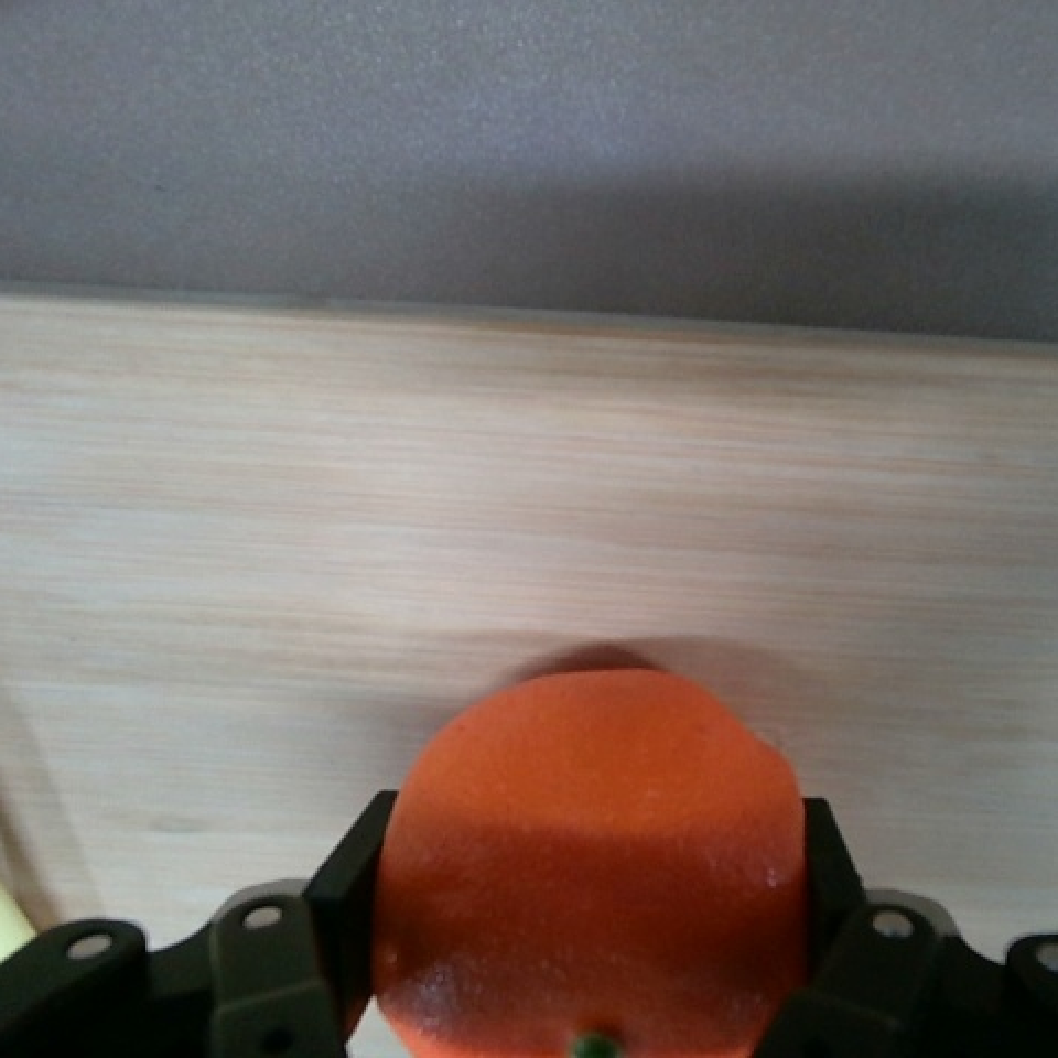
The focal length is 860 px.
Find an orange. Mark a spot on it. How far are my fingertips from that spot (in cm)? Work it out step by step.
Where the fingertips would meet: at (601, 861), depth ≈ 16.4 cm
Orange: at (591, 887), depth ≈ 11.6 cm
Forward = object depth − fingertip depth = 11.6 − 16.4 = -4.8 cm
Right of the fingertips ≈ 0.2 cm
Down from the fingertips ≈ -1.5 cm
Total distance = √(forward² + right² + down²) = √((-4.8)² + 0.2² + (-1.5)²) = 5.0 cm
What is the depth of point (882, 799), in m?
0.171
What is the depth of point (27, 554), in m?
0.154
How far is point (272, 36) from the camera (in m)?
0.133
